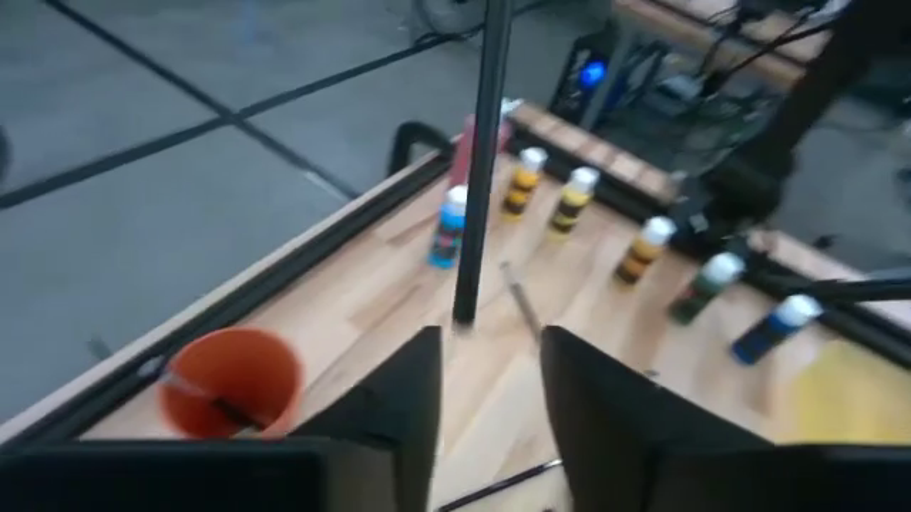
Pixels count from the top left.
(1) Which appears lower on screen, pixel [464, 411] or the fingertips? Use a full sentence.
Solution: Pixel [464, 411] is lower in the frame.
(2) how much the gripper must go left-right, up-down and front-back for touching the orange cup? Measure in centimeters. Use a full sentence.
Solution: The fingertips will meet the orange cup after a gripper-frame move of 16.2 cm to the left, 11.9 cm down and 17.6 cm forward.
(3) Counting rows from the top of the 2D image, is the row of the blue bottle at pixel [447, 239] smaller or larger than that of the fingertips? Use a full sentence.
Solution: The row number is smaller for the blue bottle at pixel [447, 239].
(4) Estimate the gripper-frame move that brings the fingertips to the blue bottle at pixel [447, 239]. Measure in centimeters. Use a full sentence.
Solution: It's 2.3 cm to the left, 9.7 cm down and 38.9 cm forward.
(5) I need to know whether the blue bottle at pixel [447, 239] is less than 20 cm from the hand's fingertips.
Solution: No
